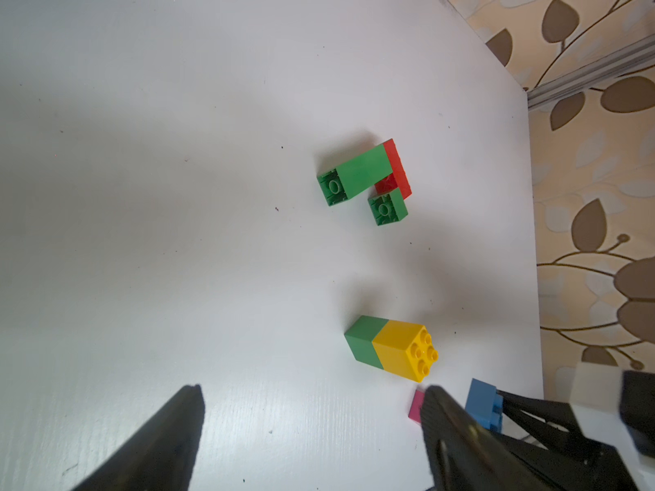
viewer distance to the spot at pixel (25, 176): 14.8 cm.
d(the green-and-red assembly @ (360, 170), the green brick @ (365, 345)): 15.8 cm.
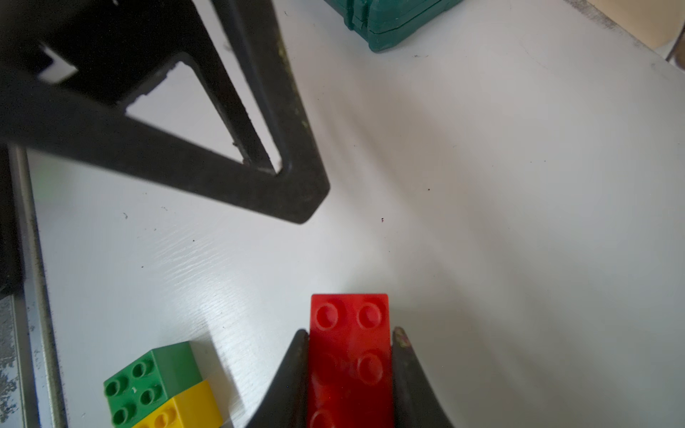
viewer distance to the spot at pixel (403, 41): 30.9 cm.
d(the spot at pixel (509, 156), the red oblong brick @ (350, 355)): 26.4 cm.
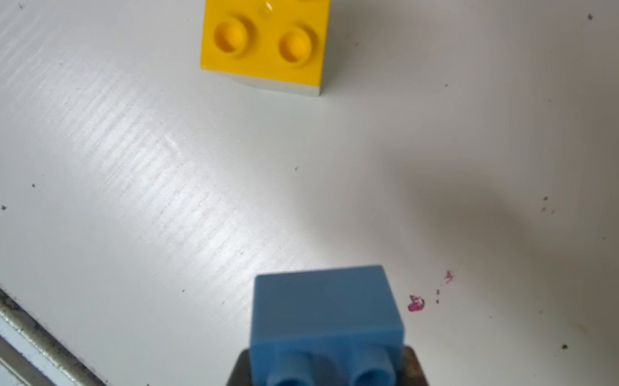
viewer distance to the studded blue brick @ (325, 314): 8.9 cm.
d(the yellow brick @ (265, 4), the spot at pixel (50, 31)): 12.5 cm.
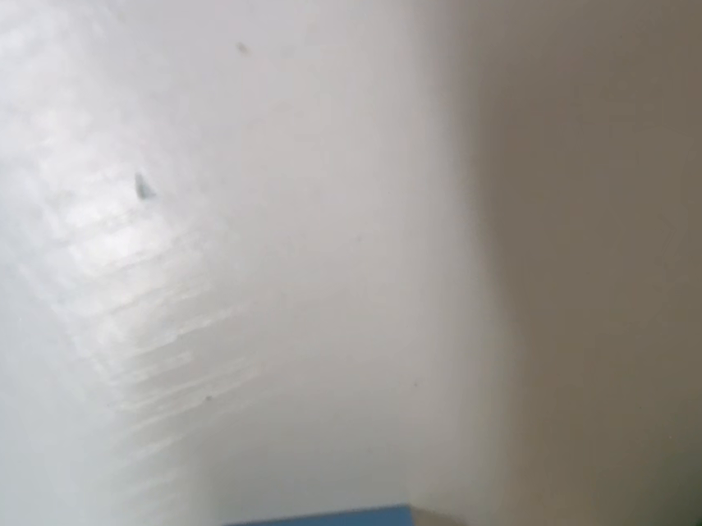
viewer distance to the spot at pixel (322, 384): 7.9 cm.
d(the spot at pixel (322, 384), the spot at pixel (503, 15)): 5.0 cm.
